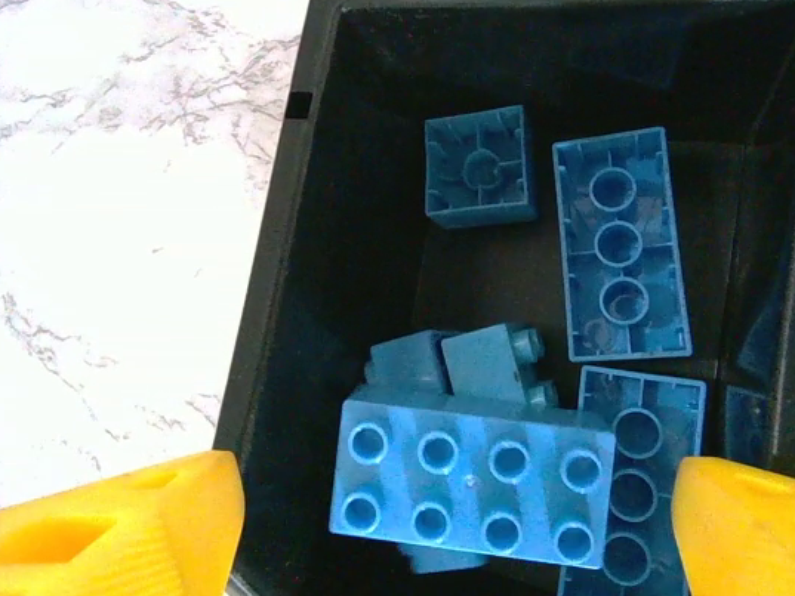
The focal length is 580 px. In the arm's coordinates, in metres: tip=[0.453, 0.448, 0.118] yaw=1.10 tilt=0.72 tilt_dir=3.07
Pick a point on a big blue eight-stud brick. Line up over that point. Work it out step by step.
Big blue eight-stud brick: pixel (470, 485)
Where the gripper would land: (516, 458)
Gap right in the image ≈ -0.011 m
Gap up in the image ≈ -0.005 m
Image right, in the arm's axes = (cos(yaw), sin(yaw)) = (cos(1.10), sin(1.10)) = (0.454, 0.891)
Image up, in the arm's axes = (-sin(yaw), cos(yaw)) = (-0.891, 0.454)
Move = gap right × image right + gap up × image up = -0.011 × (0.454, 0.891) + (-0.005) × (-0.891, 0.454) = (-0.001, -0.012) m
New position = tip + move = (0.453, 0.448) + (-0.001, -0.012) = (0.452, 0.436) m
Distance to move = √((-0.001)² + (-0.012)²) = 0.012 m
Already lined up (within 0.02 m)? 0.012 < 0.02, so yes
